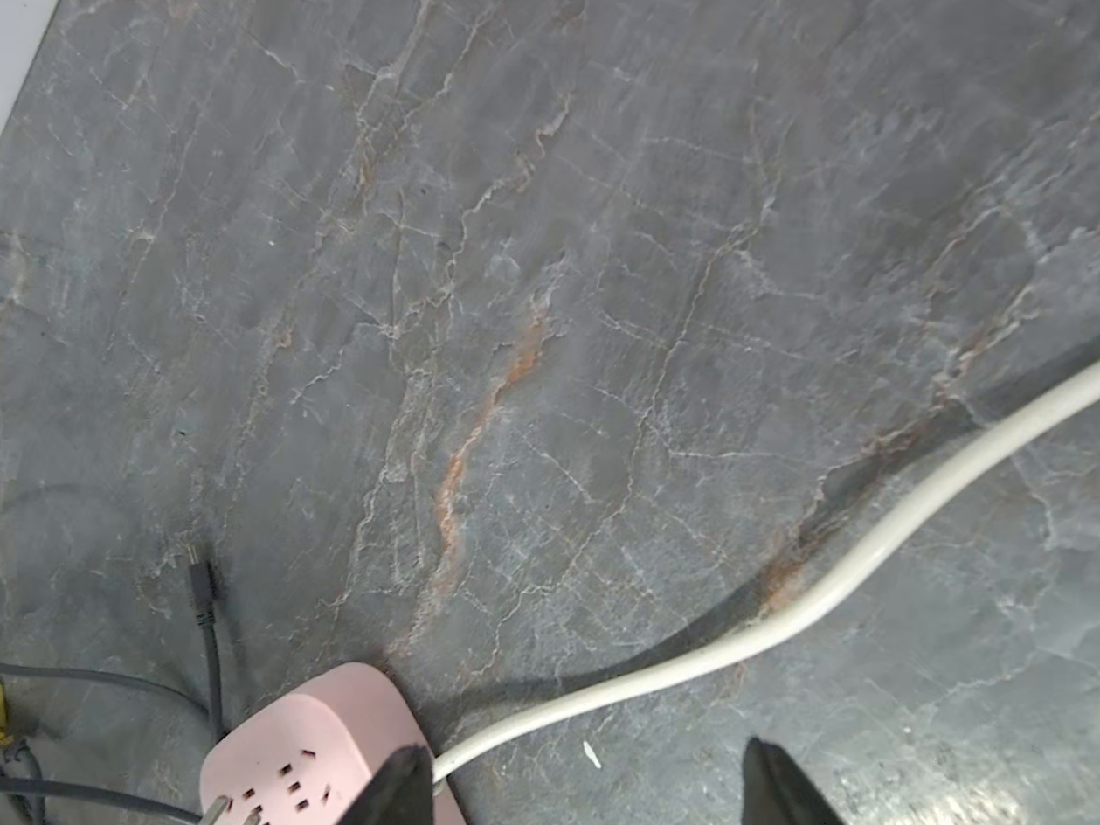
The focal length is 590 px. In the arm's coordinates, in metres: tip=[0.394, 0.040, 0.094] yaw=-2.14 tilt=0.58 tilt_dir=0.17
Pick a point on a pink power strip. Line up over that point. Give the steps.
Pink power strip: pixel (300, 758)
Spot straight below the gripper: (708, 613)
Error right in the image ~ -0.138 m
Error up in the image ~ -0.060 m
Image right, in the arm's axes = (cos(yaw), sin(yaw)) = (cos(-2.14), sin(-2.14)) = (-0.539, -0.842)
Image up, in the arm's axes = (-sin(yaw), cos(yaw)) = (0.842, -0.539)
Move = error right * image right + error up * image up = -0.138 * (-0.539, -0.842) + (-0.060) * (0.842, -0.539) = (0.024, 0.149) m
New position = tip + move = (0.394, 0.040) + (0.024, 0.149) = (0.418, 0.189) m
Distance to move = sqrt(0.024**2 + 0.149**2) = 0.151 m
Lined up already (within 0.02 m)? 0.151 >= 0.02, so no
